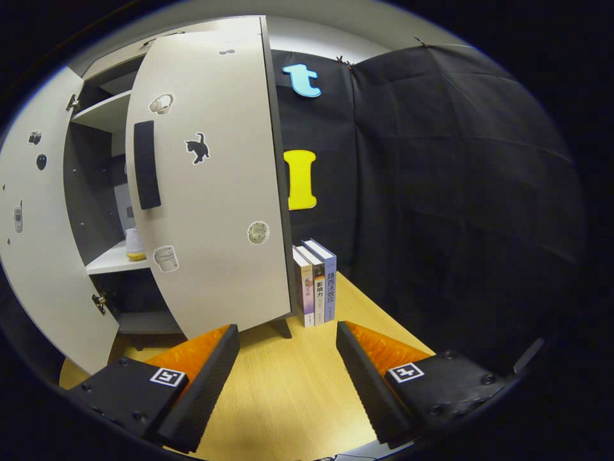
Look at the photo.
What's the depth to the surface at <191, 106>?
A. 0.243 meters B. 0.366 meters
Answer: A
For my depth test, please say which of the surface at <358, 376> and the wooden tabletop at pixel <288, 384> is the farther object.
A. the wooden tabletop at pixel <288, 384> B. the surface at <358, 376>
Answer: A
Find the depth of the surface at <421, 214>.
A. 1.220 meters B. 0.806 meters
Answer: B
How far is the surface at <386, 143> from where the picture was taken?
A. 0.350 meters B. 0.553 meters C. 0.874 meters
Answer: C
